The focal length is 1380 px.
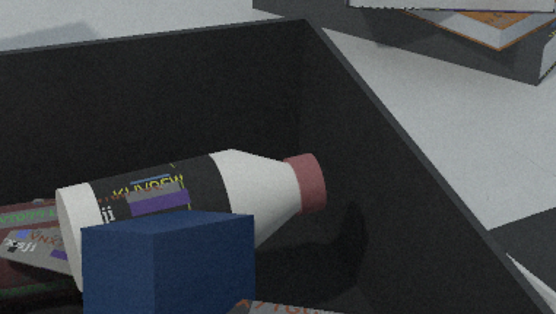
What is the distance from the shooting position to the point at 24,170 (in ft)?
2.56

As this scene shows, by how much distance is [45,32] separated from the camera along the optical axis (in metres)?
1.03

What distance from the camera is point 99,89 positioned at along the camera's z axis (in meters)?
0.77

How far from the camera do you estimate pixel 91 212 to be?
0.66 m

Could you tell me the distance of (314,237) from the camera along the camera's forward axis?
811 millimetres

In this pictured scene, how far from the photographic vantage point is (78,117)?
776mm

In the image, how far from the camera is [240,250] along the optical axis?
0.63m

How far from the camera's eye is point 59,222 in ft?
2.38
